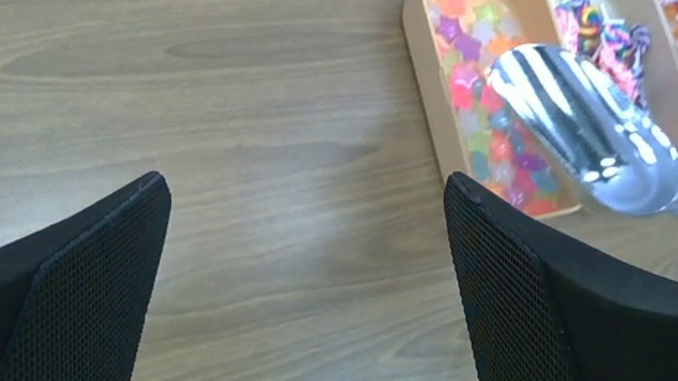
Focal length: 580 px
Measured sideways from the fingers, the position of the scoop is 16.0 cm to the right.
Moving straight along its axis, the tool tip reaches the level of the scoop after 10.6 cm.
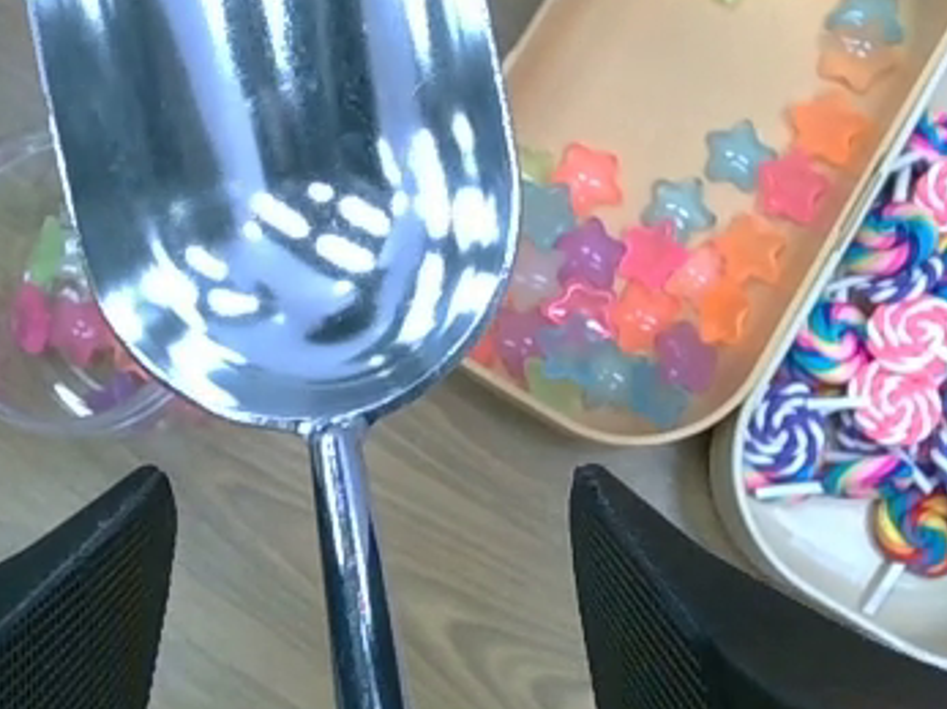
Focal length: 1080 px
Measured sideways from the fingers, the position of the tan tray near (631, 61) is 7.6 cm to the right.
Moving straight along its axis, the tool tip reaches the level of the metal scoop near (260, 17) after 5.4 cm.
